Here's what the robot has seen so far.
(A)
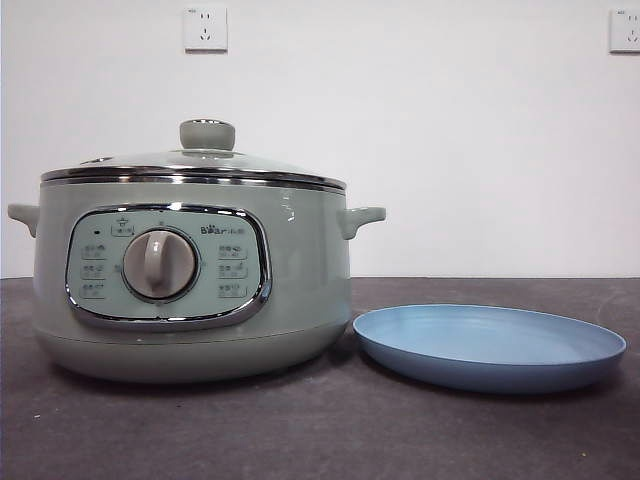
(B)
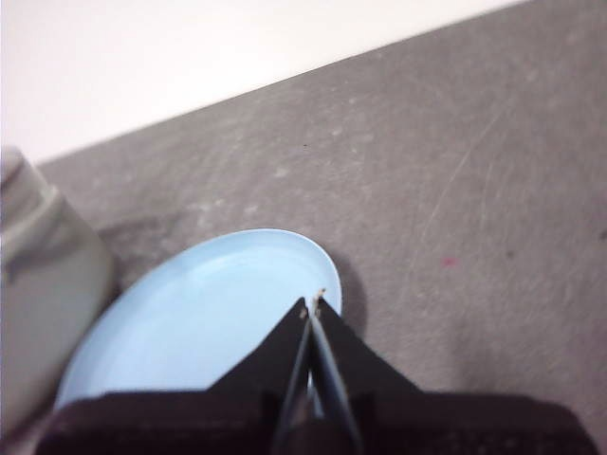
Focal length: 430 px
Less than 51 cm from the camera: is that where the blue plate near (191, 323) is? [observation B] yes
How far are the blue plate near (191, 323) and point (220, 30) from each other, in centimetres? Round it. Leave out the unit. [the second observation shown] 56
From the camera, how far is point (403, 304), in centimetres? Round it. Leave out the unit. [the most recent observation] 27
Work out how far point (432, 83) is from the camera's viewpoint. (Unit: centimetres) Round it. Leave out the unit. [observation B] 50
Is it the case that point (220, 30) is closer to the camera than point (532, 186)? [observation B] no
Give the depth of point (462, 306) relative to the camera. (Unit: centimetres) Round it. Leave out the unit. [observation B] 25
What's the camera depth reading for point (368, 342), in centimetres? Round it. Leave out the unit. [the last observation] 26
